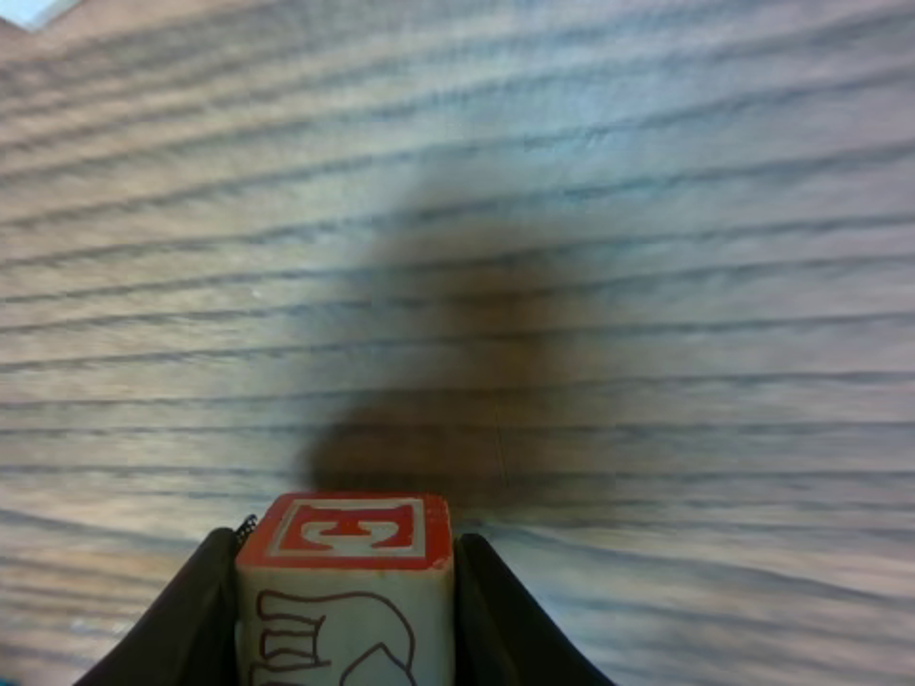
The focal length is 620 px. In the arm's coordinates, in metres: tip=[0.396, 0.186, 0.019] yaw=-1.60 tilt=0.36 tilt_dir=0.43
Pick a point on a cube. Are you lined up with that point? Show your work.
Cube: pixel (344, 561)
Going straight down, the gripper lands at: (364, 567)
Offset right in the picture ≈ 0.000 m
Offset up in the picture ≈ 0.007 m
Picture right, in the arm's axes = (cos(yaw), sin(yaw)) = (cos(-1.60), sin(-1.60)) = (-0.029, -1.000)
Picture up, in the arm's axes = (-sin(yaw), cos(yaw)) = (1.000, -0.029)
Move = offset right × picture right + offset up × picture up = 0.000 × (-0.029, -1.000) + 0.007 × (1.000, -0.029) = (0.007, 0.000) m
Goal = tip + move = (0.396, 0.186) + (0.007, 0.000) = (0.403, 0.186) m
Length of the move = √(0.007² + 0.000²) = 0.007 m
Lined up (within 0.02 m)? 0.007 < 0.02, so yes
